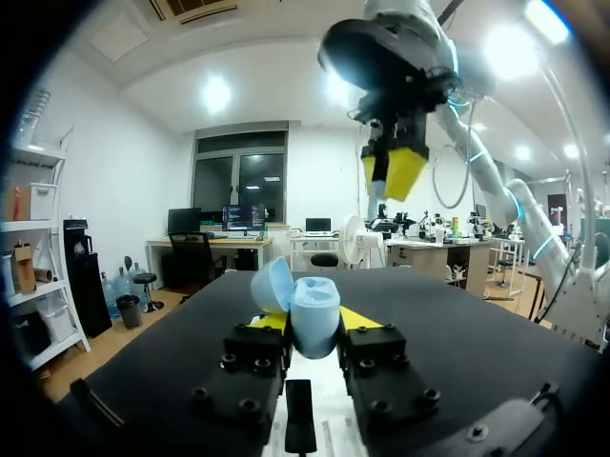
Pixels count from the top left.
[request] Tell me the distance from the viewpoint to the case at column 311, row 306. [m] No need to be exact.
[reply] 0.10 meters
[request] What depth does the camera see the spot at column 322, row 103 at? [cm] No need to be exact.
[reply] 221 centimeters
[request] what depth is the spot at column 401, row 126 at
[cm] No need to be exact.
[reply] 12 centimeters
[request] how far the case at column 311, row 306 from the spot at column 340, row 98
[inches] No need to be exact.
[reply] 104 inches
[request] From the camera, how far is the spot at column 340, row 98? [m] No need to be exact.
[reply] 2.08 meters
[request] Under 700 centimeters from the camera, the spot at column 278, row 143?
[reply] yes
